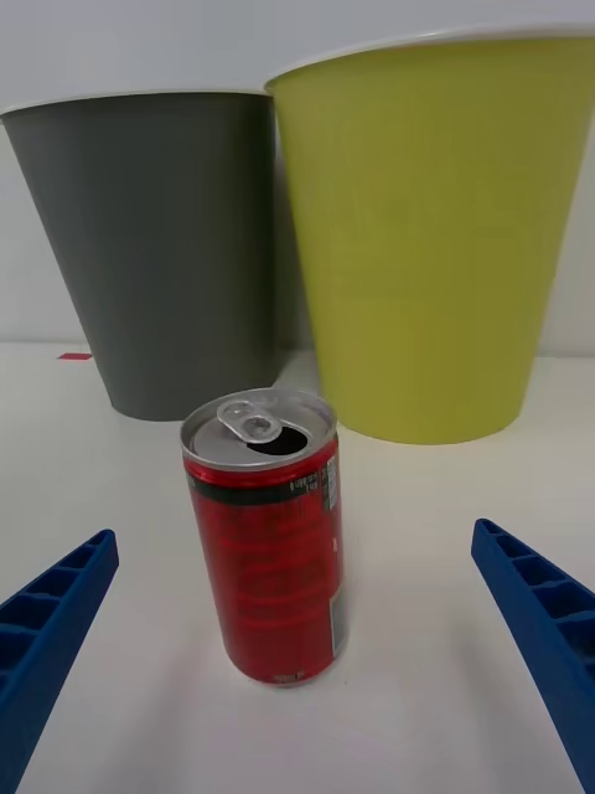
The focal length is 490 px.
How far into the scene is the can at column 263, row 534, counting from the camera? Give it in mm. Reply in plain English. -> The depth of the can at column 263, row 534 is 148 millimeters.
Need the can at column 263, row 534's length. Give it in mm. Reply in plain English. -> At full length, the can at column 263, row 534 measures close to 111 millimeters.
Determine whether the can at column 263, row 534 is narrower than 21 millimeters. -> No
